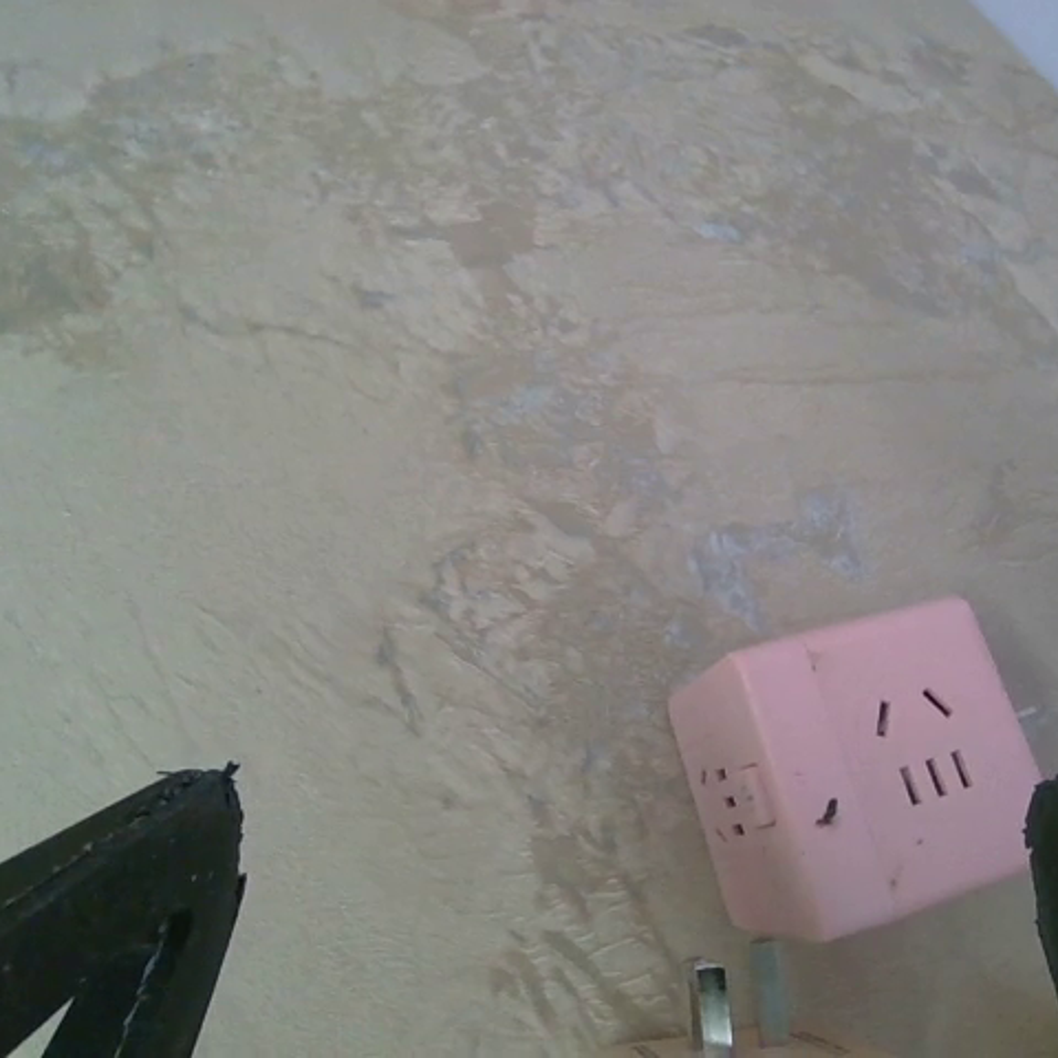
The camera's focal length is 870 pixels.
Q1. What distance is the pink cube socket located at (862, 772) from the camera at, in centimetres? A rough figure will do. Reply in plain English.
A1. The depth of the pink cube socket located at (862, 772) is 17 cm.

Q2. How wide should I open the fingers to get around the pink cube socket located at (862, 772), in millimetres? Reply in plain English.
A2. In reality, the pink cube socket located at (862, 772) is 77 mm wide.

